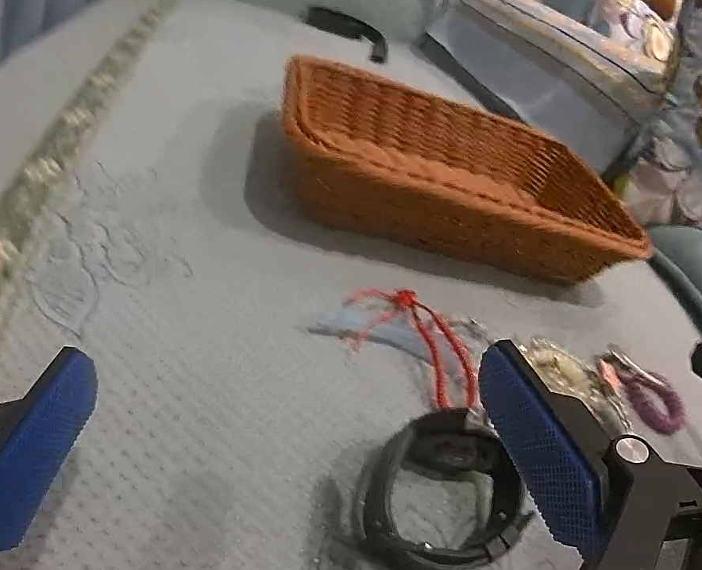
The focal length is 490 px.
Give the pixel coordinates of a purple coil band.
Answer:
(653, 398)

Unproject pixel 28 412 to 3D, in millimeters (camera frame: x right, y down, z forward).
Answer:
(-60, 27, 76)

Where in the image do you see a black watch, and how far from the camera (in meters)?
(430, 498), 0.190 meters

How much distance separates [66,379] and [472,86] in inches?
39.11

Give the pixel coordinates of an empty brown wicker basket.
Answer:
(441, 165)

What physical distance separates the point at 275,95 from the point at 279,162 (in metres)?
0.153

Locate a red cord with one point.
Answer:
[422,333]

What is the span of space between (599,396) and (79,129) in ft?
1.300

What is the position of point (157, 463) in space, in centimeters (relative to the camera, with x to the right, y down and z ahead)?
(-6.8, 6.7, 16.1)

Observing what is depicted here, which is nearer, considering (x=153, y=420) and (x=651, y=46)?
(x=153, y=420)

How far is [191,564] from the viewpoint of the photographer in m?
0.138

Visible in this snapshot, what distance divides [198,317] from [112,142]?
174 millimetres

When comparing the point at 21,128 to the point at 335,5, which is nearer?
the point at 21,128

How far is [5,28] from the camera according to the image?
0.482 m

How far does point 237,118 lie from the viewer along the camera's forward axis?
0.399 m

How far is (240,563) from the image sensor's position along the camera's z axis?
0.477 ft

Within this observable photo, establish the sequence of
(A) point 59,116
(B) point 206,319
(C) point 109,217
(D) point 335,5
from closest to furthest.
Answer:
1. (B) point 206,319
2. (C) point 109,217
3. (A) point 59,116
4. (D) point 335,5

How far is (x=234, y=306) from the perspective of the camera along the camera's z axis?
23.4 cm

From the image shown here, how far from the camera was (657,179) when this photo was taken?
0.514 metres

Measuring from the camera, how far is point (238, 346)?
0.217 m

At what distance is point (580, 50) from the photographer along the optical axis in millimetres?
709
